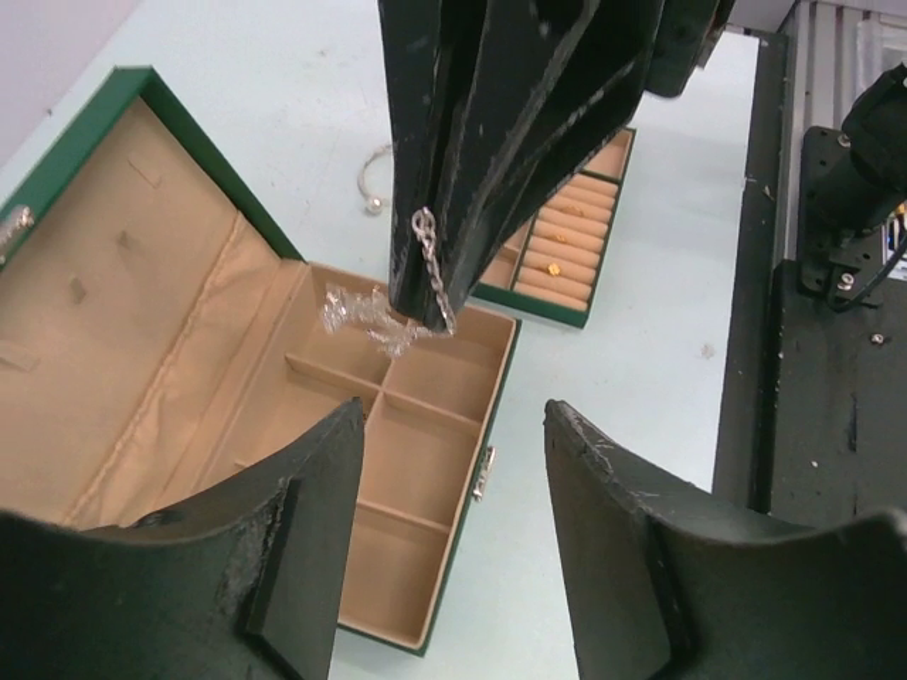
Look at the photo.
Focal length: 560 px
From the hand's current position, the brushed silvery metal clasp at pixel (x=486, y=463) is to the right.
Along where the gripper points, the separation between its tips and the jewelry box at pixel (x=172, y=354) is 133 millimeters.
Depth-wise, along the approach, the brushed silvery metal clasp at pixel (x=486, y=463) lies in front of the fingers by 93 millimeters.
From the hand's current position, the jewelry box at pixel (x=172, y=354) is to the left.
